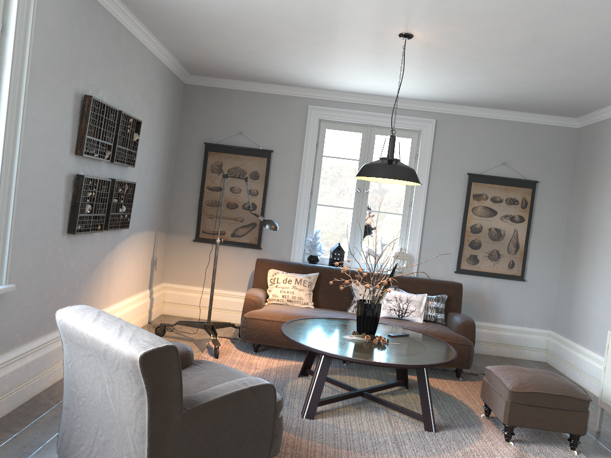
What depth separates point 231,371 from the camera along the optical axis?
2.91m

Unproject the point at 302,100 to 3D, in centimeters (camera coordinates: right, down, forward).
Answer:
(-4, -142, 600)

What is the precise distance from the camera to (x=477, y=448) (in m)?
3.34

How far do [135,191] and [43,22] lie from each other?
6.60 feet

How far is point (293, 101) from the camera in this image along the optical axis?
6004mm

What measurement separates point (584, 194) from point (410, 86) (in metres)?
2.20

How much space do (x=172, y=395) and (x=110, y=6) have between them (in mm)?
2974

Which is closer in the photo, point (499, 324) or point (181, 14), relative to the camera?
point (181, 14)

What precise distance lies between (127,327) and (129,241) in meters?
2.76

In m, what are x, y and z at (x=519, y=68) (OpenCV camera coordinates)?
(1.75, -1.29, 4.34)

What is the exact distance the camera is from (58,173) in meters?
3.42

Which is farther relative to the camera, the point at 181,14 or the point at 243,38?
the point at 243,38

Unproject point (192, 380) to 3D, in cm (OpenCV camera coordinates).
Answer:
(-59, 81, 277)

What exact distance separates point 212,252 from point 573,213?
404cm

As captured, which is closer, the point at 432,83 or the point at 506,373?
the point at 506,373

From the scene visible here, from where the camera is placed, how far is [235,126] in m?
6.03

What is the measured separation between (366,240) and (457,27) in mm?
2920

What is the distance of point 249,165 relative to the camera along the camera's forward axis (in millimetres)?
5994

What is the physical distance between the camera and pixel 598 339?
16.4 ft

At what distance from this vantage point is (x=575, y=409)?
340cm

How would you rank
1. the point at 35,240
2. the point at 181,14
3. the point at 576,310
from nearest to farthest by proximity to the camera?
the point at 35,240 → the point at 181,14 → the point at 576,310

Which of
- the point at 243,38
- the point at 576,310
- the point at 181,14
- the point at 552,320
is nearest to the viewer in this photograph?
the point at 181,14

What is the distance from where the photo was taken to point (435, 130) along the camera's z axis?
19.6ft
